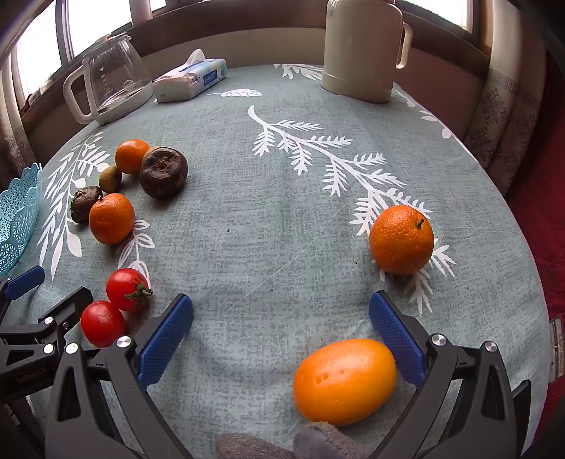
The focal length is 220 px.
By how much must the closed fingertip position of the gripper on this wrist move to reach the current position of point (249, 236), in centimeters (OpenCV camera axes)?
(-2.1, -3.5, 0.6)

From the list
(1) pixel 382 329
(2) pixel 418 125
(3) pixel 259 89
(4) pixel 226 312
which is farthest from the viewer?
(3) pixel 259 89

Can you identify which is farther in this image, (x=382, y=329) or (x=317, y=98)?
(x=317, y=98)

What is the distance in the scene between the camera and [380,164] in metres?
0.17

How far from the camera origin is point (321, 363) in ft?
0.23

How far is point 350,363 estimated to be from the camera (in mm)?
67

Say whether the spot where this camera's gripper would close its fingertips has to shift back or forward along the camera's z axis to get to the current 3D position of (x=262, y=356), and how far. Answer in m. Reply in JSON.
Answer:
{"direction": "back", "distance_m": 0.035}

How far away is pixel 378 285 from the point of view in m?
0.11

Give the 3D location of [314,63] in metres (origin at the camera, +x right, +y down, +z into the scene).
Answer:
(0.089, -0.448, 0.441)

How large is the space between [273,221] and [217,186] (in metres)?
0.06

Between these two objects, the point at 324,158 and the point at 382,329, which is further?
the point at 324,158

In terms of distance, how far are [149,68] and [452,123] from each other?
103.0cm

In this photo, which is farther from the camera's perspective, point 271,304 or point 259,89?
point 259,89

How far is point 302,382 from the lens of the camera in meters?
0.07

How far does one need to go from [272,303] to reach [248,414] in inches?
2.40

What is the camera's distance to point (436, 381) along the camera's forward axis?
0.04 metres

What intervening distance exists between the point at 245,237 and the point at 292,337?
67 mm

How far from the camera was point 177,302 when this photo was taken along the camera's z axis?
97 millimetres

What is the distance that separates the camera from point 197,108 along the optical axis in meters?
0.25

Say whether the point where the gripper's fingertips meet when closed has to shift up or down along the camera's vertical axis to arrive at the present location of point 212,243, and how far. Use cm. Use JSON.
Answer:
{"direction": "up", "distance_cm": 3.0}

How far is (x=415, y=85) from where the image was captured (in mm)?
468

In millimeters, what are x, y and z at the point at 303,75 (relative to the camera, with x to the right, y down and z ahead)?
(45, -309, 344)

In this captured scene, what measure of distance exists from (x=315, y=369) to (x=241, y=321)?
49mm

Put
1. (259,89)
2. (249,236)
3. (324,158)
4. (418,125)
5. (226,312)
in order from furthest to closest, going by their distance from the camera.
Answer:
(259,89), (418,125), (324,158), (249,236), (226,312)

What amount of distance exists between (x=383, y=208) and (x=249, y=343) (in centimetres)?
12.6

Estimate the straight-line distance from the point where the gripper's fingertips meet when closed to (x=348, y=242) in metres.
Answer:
0.05

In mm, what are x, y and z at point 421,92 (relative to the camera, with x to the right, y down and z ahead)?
(457, -455, 482)
